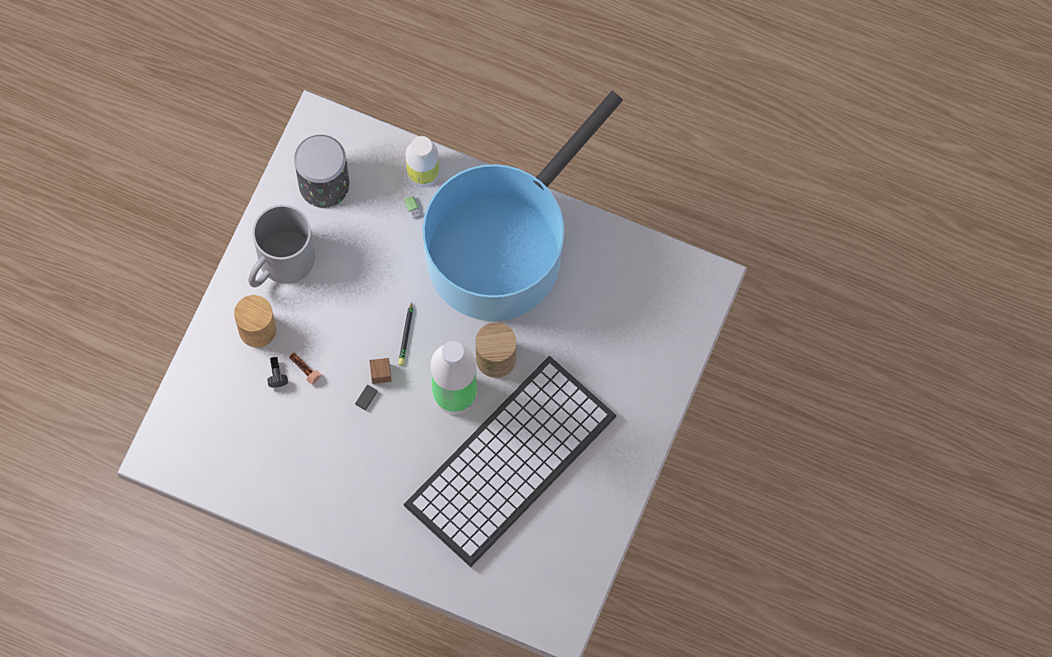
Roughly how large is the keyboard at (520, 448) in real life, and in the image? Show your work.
Real size ≈ 29.9 cm
Edge pixels: (437, 535), (582, 385)
Apparent size = √((582 − 437)² + (535 − 385)²) = 209 px
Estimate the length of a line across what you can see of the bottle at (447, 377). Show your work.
Real size ≈ 6.1 cm
Edge pixels: (431, 377), (476, 377)
Apparent size = 476 − 431 = 45 px
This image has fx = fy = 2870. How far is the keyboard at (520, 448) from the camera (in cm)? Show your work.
Depth = focal length × real size ÷ apparent size = 2870 × 29.9 ÷ 209 = 410.6 cm
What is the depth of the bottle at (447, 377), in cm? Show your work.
Depth = focal length × real size ÷ apparent size = 2870 × 6.1 ÷ 45 = 389.0 cm
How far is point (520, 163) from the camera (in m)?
5.06
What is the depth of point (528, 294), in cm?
404.4
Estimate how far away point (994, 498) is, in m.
4.88
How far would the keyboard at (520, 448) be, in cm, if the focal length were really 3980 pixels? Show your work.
Depth = focal length × real size ÷ apparent size = 3980 × 29.9 ÷ 209 = 569.4 cm
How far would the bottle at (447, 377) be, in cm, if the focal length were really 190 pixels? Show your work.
Depth = focal length × real size ÷ apparent size = 190 × 6.1 ÷ 45 = 25.8 cm
